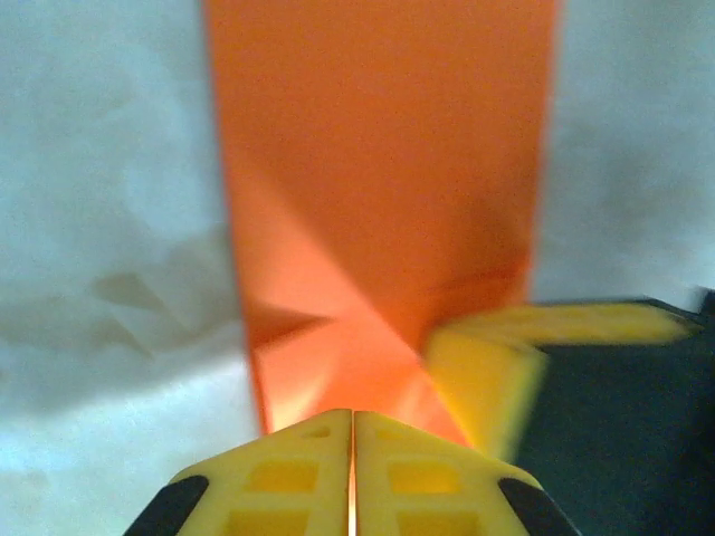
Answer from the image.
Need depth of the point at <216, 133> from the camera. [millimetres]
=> 91 millimetres.
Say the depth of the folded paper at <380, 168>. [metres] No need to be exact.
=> The folded paper at <380, 168> sits about 0.11 metres away.
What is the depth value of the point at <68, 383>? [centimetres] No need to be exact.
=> Estimated at 9 centimetres.
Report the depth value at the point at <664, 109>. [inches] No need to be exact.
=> Somewhere near 6 inches.
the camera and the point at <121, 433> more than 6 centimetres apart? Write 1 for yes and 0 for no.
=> 1
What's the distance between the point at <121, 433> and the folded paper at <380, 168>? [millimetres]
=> The distance is about 88 millimetres.
